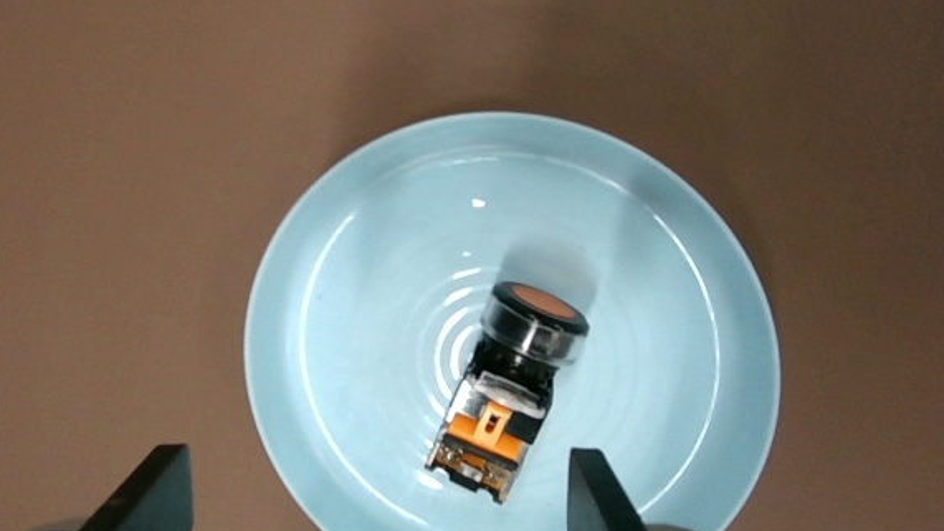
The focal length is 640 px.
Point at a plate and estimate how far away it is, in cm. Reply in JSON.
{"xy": [321, 333], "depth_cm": 24.8}
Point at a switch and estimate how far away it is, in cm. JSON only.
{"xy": [523, 364], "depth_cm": 20.8}
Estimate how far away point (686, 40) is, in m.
0.209
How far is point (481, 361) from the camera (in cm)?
21.0
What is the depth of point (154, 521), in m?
0.129
